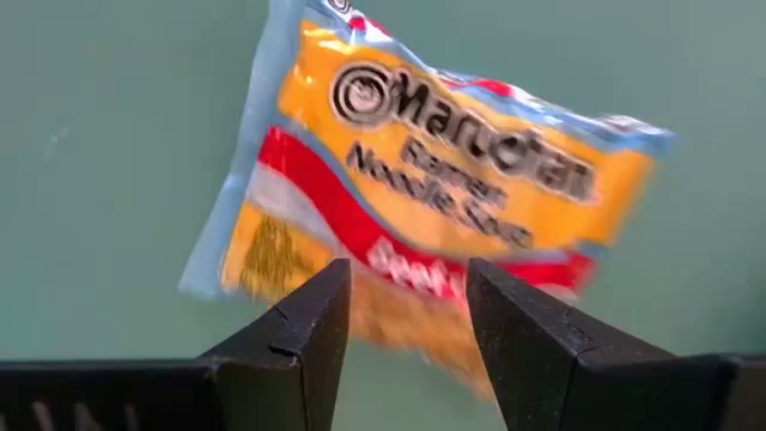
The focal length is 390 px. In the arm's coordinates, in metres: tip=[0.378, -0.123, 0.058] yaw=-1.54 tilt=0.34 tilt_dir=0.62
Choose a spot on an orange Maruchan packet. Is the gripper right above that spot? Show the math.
Orange Maruchan packet: at (443, 168)
Where the gripper would land: (426, 268)
Offset right in the image ≈ 0.006 m
Offset up in the image ≈ 0.033 m
Image right, in the arm's axes = (cos(yaw), sin(yaw)) = (cos(-1.54), sin(-1.54)) = (0.031, -1.000)
Image up, in the arm's axes = (-sin(yaw), cos(yaw)) = (1.000, 0.031)
Move = offset right × image right + offset up × image up = 0.006 × (0.031, -1.000) + 0.033 × (1.000, 0.031) = (0.033, -0.005) m
New position = tip + move = (0.378, -0.123) + (0.033, -0.005) = (0.411, -0.128) m
Distance to move = √(0.033² + (-0.005)²) = 0.033 m
Lined up (within 0.02 m)? 0.033 ≥ 0.02, so no
